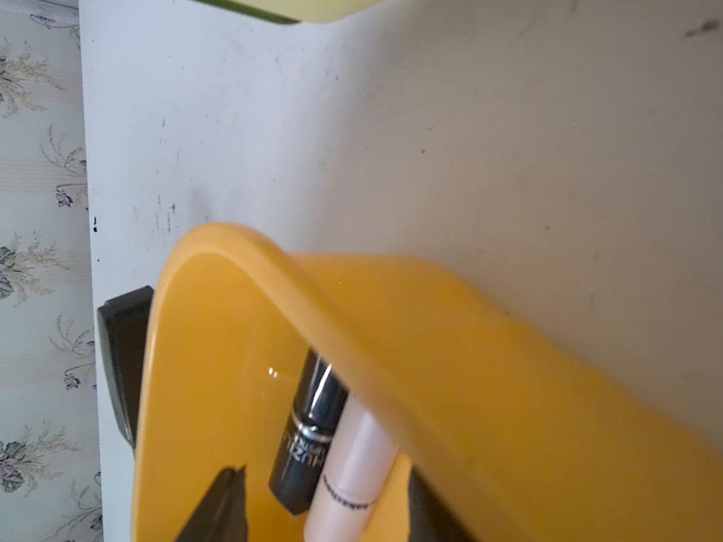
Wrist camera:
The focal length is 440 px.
Camera distance of the pink lipstick at pixel (349, 484)?
(A) 2.8 centimeters
(B) 13.1 centimeters
(C) 7.9 centimeters
(D) 4.7 centimeters
(B) 13.1 centimeters

How far is the dark lipstick at pixel (307, 436) from where the picture was taken?
(A) 25.6 centimeters
(B) 46.2 centimeters
(C) 14.2 centimeters
(D) 7.9 centimeters
(C) 14.2 centimeters

Sideways move to line up with the dark lipstick at pixel (307, 436), please. Give it in centimeters.
0.4 centimeters to the left

is it lined up with the pink lipstick at pixel (349, 484) within 2 centimeters or not
(A) Yes
(B) No
(B) No

